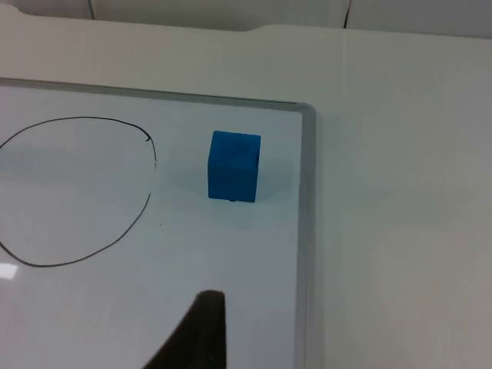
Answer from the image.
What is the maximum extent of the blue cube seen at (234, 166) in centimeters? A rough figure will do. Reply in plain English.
around 7 centimetres
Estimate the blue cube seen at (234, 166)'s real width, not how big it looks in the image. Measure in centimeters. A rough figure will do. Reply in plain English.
Approximately 5 centimetres.
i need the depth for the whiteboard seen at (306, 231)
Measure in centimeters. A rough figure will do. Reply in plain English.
Approximately 46 centimetres.
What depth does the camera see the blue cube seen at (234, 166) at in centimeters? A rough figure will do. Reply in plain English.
44 centimetres from the camera.
